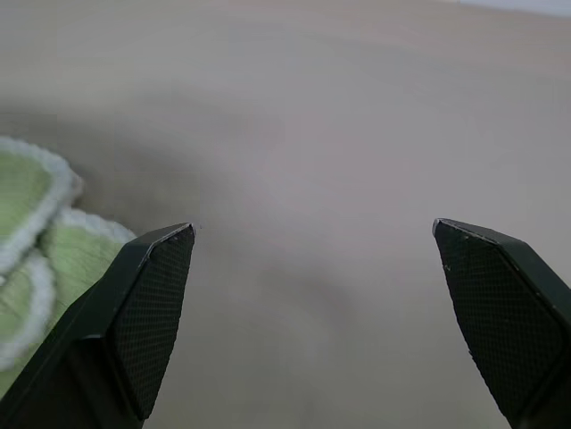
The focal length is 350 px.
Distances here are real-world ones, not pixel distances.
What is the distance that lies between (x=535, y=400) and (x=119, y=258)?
0.083 meters

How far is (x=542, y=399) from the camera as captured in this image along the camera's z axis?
6.1cm

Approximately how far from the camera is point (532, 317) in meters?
0.063

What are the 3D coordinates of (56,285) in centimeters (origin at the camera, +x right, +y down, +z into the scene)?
(-10.5, 3.3, 16.3)

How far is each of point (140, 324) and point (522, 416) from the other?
7.4 centimetres

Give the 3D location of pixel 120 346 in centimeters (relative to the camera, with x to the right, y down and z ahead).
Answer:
(-2.7, 2.3, 6.0)

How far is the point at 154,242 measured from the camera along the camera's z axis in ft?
0.253

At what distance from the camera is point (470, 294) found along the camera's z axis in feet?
0.272

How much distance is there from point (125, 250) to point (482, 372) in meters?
0.083

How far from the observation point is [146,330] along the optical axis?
0.228 ft

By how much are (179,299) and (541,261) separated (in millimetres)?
82

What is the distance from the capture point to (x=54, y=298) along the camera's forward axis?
15.9 cm

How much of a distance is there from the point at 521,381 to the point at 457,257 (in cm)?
3.1

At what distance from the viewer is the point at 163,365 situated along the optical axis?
0.077 metres

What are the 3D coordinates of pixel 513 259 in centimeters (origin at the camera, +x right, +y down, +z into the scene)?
(4.7, 0.9, 7.0)

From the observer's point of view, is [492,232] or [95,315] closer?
[95,315]

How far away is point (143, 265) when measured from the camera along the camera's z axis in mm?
70

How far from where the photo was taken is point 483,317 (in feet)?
0.256
